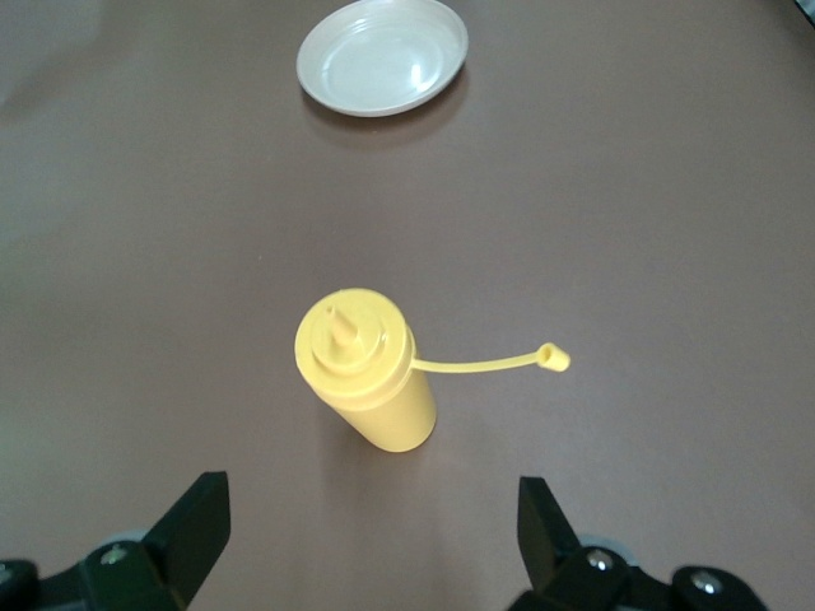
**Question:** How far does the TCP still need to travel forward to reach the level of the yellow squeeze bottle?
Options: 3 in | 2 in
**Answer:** 3 in

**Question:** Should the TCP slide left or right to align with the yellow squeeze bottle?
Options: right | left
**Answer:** left

